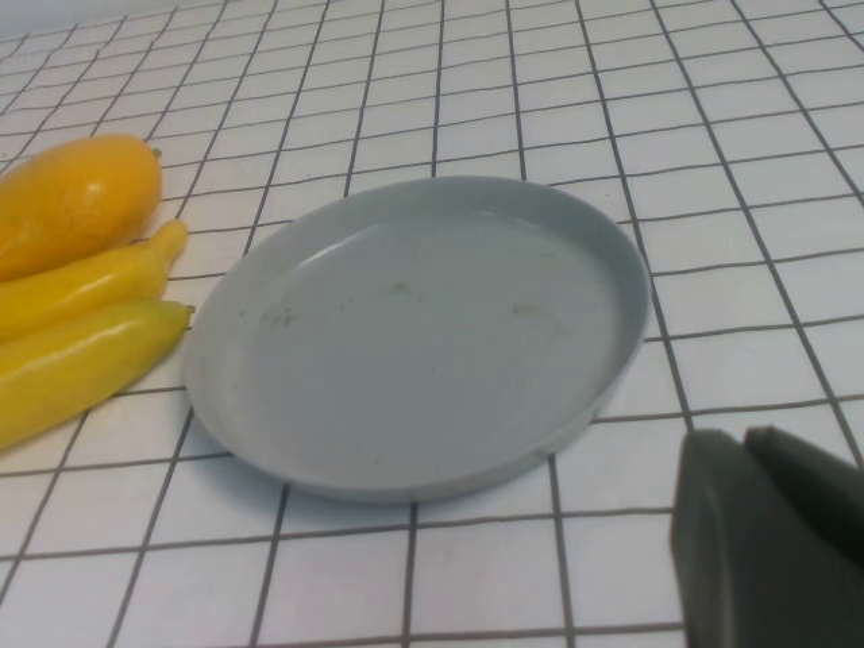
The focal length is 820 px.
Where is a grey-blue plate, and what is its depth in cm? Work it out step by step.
Position in the image: (420, 338)
Endpoints: (184, 370), (646, 312)
Size in the image = √((646 - 184)² + (370 - 312)²) = 466 px
Actual size ≈ 19.0 cm
Depth = focal length · actual size / size in the image = 820 · 19.0 / 466 = 33.4 cm
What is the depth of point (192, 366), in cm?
34.3
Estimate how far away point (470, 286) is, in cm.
37.4
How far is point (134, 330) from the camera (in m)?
0.36
